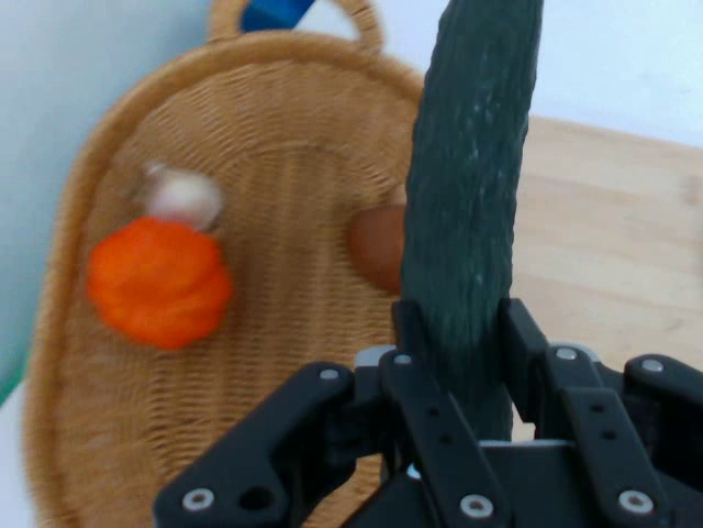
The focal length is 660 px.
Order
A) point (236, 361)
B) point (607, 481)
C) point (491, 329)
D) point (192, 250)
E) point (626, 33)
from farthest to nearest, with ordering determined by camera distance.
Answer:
point (626, 33), point (236, 361), point (192, 250), point (491, 329), point (607, 481)

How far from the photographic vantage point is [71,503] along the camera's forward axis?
1.236 ft

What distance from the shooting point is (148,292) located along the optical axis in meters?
0.387

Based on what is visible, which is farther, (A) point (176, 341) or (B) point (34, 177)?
(B) point (34, 177)

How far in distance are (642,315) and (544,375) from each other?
33.1cm

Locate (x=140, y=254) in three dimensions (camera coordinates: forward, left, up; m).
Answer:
(0.382, 0.122, 0.005)

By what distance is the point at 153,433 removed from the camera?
1.395 ft

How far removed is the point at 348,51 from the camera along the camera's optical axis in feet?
1.408

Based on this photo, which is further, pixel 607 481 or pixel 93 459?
pixel 93 459

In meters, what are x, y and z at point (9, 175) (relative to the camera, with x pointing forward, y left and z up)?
(0.455, 0.232, 0.059)

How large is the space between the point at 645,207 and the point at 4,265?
44.4 centimetres

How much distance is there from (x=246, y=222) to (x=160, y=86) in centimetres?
10.3

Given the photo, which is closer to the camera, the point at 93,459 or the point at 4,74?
the point at 93,459

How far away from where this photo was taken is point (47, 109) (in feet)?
1.522

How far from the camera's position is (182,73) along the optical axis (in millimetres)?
427

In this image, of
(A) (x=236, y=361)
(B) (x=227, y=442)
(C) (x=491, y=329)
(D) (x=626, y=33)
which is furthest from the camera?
(D) (x=626, y=33)

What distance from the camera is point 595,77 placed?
482 millimetres

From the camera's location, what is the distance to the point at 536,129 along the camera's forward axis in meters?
0.474

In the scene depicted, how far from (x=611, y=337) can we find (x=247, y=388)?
0.784ft

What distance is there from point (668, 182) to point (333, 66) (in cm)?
24.1

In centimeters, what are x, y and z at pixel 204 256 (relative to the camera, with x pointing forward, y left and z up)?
(39.6, 8.8, 0.4)

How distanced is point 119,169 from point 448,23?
29.8 centimetres

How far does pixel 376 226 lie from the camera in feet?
1.265
